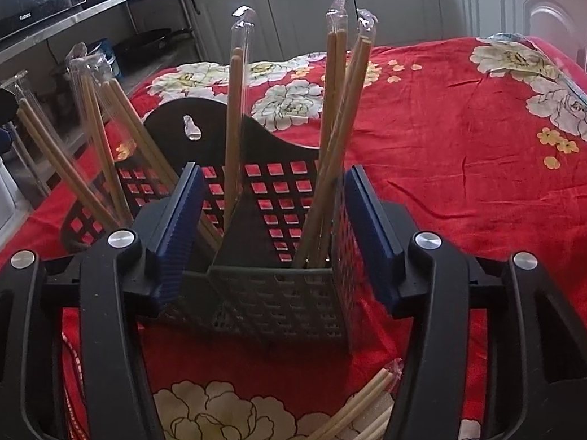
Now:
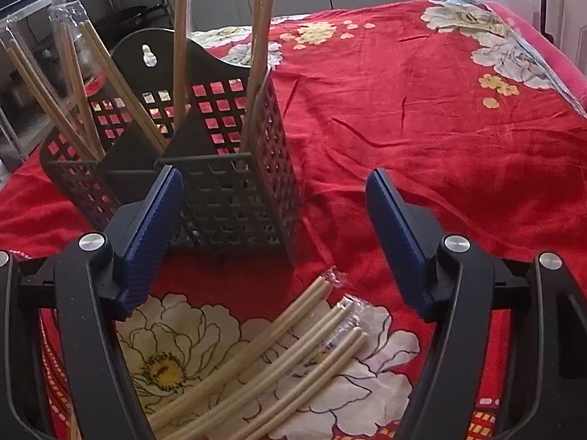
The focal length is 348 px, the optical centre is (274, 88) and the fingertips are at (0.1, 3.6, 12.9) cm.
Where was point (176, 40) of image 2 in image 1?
[229, 118]
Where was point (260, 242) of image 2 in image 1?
[319, 334]
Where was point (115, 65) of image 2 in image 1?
[149, 135]
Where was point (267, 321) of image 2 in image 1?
[326, 416]
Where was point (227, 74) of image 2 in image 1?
[289, 155]
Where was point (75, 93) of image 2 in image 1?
[99, 159]
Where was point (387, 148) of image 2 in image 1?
[451, 220]
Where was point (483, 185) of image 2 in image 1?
[551, 263]
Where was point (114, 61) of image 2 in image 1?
[148, 129]
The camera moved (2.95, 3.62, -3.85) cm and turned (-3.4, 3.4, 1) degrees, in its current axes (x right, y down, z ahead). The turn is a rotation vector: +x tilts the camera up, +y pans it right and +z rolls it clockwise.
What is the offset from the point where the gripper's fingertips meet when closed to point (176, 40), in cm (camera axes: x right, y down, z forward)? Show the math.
Match in image 1: (229, 118)
Lens distortion: small
With the camera's turn undone = (229, 118) rotated by (3.4, -3.4, -1) degrees = (208, 98)
Parallax in y = 98 - 40 = 58 px
Pixels from centre = 98 - 88 = 10 px
Depth = (focal length * move down - pixels from centre * move ahead) / parallax = (348 * 3.62 - 10 * (-3.85)) / 58 = (1259.76 - (-38.5)) / 58 = 1298.26 / 58 = 22.4 cm
Right of the camera ~ -6.5 cm
Down from the camera ~ -3.2 cm
From the fingertips = (right, down, depth) - fingertips = (-6.5, -3.2, 22.4) - (0.1, 3.6, 12.9) = (-6.6, -6.8, 9.5) cm
Would the fingertips close on that exact spot? no
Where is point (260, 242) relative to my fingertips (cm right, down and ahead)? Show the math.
Match in image 1: (319, 334)
Lens distortion: too large to triangulate
Depth by eye ~ 22.1 cm
Right of the camera ~ -0.9 cm
Down from the camera ~ 10.5 cm
From the fingertips = (right, down, depth) - fingertips = (-0.9, 10.5, 22.1) - (0.1, 3.6, 12.9) = (-1.0, 6.9, 9.2) cm
Would the fingertips close on that exact spot? no
